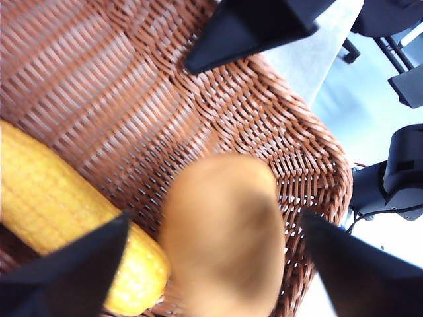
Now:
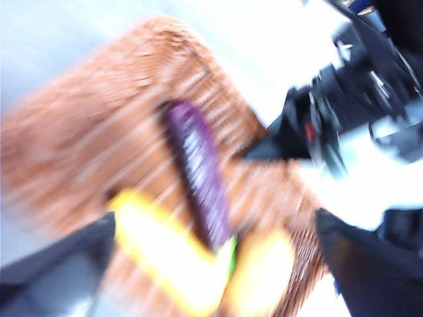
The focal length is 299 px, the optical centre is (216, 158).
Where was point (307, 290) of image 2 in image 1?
on the gripper
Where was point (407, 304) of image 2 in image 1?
on the gripper
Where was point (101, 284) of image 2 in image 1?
on the gripper
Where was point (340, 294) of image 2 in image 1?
on the gripper
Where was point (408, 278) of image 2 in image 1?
on the gripper
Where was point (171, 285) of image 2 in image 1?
on the gripper
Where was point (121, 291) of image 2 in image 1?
on the gripper
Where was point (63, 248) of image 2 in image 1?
on the gripper
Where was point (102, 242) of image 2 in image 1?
on the gripper
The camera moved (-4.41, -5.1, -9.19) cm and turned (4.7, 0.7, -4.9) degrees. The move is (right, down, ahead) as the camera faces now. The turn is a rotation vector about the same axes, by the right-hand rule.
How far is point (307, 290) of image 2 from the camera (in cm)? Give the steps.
Match in image 1: it moves with the camera, so can't triangulate
Estimated depth ≈ 5.4 cm
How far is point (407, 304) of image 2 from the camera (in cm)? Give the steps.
Match in image 1: it moves with the camera, so can't triangulate
Estimated depth ≈ 5.2 cm
